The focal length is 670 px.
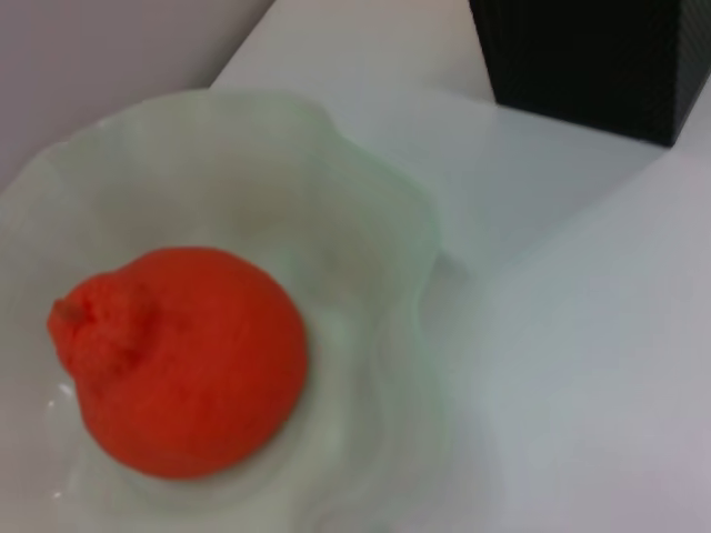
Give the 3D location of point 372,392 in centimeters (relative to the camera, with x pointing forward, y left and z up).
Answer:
(24.0, -0.9, -4.4)

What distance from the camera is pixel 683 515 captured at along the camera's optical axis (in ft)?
0.655

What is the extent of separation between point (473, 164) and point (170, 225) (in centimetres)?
13.0

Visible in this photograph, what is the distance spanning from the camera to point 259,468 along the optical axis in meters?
0.249

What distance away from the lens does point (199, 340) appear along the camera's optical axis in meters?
0.216

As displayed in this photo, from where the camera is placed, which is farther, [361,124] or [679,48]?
[361,124]

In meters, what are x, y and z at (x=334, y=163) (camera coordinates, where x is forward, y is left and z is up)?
(0.243, 0.005, 0.038)

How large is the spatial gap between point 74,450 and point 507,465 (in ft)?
0.564

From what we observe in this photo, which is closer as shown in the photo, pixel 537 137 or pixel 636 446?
pixel 636 446

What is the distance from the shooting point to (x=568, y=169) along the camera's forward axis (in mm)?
261

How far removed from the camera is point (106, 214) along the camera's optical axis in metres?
0.283

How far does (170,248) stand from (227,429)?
70mm

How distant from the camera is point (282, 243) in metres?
0.282

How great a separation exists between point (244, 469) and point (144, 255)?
8.6cm

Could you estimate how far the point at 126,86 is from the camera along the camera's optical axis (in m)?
0.314

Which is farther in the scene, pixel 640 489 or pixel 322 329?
pixel 322 329

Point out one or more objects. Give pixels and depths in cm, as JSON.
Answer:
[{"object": "orange", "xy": [183, 358], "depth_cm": 21.3}, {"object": "pale fruit plate", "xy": [367, 222], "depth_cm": 24.0}]

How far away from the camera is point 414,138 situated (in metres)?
0.293
